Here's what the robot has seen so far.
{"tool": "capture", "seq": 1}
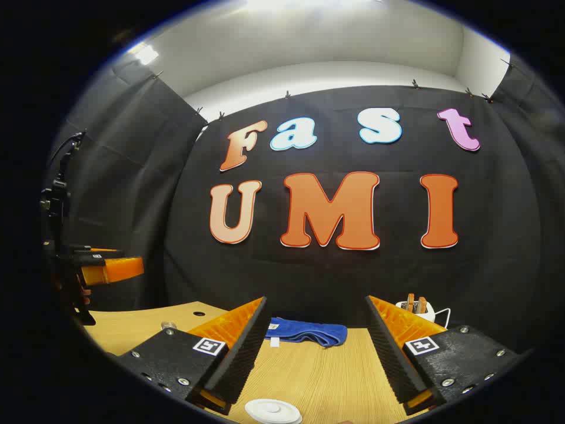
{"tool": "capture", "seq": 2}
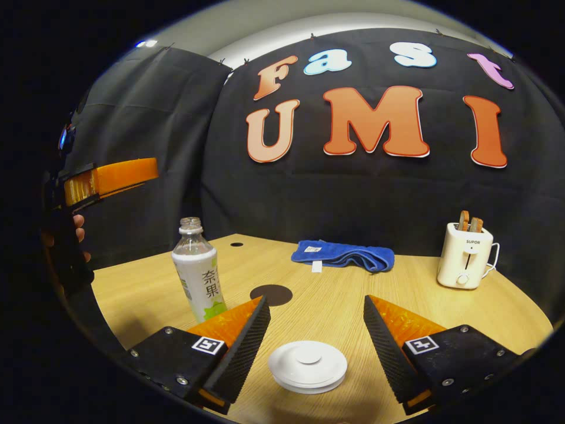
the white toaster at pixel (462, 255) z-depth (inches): 9
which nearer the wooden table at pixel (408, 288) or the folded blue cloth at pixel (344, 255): wooden table
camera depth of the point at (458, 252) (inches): 10
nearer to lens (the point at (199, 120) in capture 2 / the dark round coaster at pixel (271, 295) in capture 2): dark round coaster at pixel (271, 295) in capture 2
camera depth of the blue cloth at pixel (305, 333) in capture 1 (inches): 19
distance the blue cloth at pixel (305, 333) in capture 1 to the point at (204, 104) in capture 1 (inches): 77
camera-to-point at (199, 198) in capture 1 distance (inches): 36
